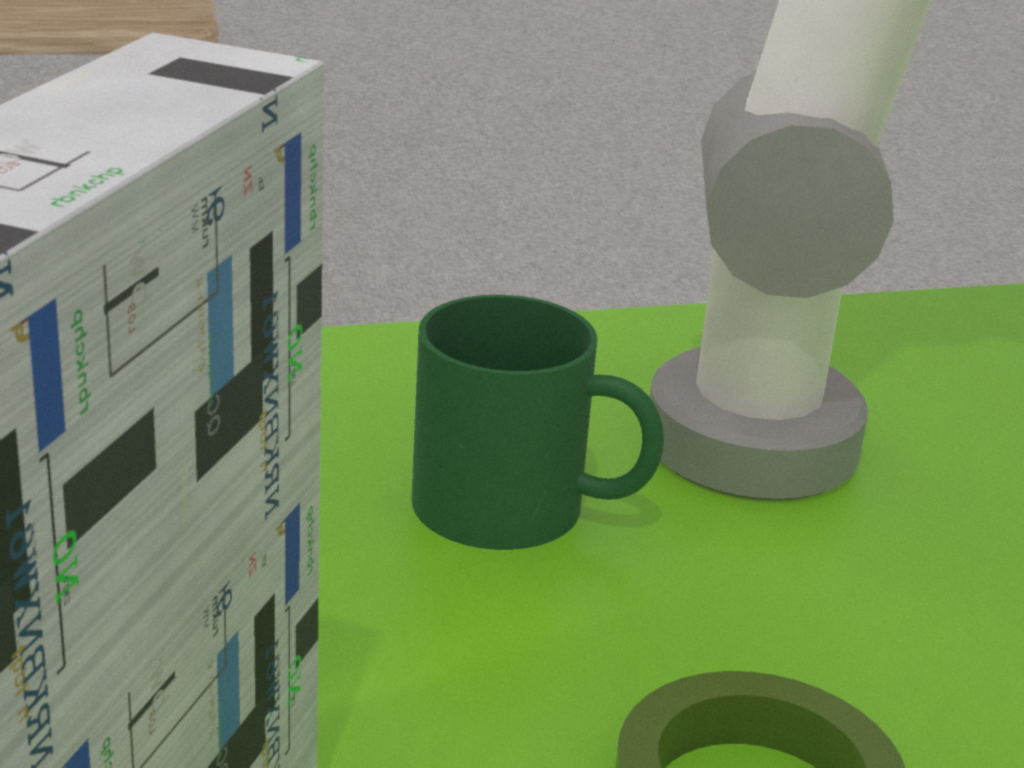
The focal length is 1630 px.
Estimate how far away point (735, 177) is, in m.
0.73
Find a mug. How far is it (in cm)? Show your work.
Location: (513, 423)
Endpoints: (415, 418), (662, 429)
Span in pixels = sqrt((662 - 415)**2 + (429 - 418)**2) = 247 px
Real span ~ 11.1 cm
Depth = focal length * real span / span in pixels = 1630 * 11.1 / 247 = 73.3 cm
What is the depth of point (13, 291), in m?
0.34
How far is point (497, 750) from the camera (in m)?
0.62
